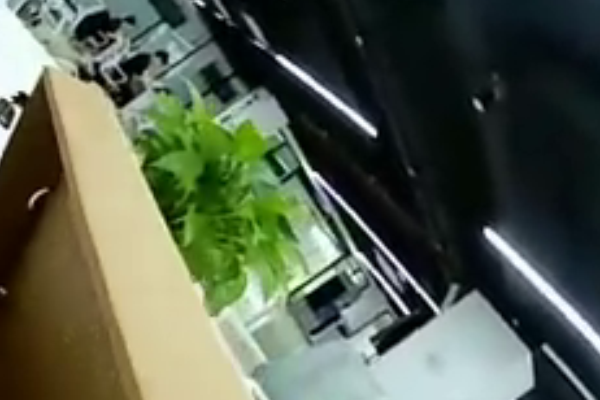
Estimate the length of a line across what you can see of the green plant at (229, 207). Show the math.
Actual size ≈ 33.3 cm
Opposite edges: (180, 102), (271, 295)
Size in the image = √((271 − 180)² + (295 − 102)²) = 213 px
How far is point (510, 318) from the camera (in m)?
4.947
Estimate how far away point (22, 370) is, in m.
0.261
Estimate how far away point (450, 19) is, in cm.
292.1
